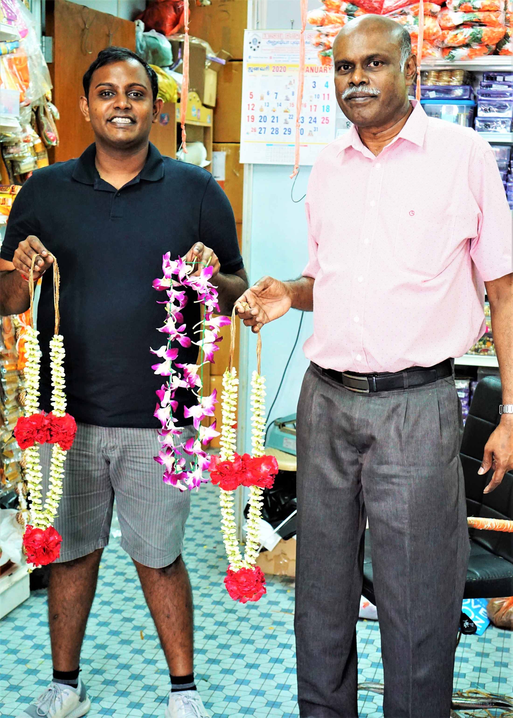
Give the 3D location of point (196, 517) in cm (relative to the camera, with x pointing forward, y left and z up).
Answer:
(388, 29, -77)

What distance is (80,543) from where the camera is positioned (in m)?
2.20

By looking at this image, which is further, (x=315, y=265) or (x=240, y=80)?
(x=240, y=80)

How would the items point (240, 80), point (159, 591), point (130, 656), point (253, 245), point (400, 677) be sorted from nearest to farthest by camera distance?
1. point (400, 677)
2. point (159, 591)
3. point (130, 656)
4. point (253, 245)
5. point (240, 80)

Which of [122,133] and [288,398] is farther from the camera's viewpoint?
[288,398]

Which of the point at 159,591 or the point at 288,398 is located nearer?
the point at 159,591

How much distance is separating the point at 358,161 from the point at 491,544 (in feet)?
3.93

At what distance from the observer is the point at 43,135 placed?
3.22 m

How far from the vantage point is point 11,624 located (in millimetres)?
2859

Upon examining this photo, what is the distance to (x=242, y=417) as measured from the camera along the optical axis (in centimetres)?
339

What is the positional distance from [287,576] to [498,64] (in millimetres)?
2156

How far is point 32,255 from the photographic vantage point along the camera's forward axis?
1.89 metres

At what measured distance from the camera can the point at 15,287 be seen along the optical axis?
2.16 metres

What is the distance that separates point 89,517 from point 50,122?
1783mm

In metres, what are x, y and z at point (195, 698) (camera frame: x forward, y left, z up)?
(2.23, 0.17, -0.95)

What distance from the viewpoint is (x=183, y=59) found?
2.28 metres

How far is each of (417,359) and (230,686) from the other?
134cm

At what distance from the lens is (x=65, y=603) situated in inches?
87.9

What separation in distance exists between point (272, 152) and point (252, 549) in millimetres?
1844

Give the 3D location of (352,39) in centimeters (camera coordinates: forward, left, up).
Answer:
(171, -21, 69)

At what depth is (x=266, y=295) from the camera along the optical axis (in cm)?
190

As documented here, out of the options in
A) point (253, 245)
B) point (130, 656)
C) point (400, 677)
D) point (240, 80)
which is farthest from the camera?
point (240, 80)

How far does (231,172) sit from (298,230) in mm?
1645
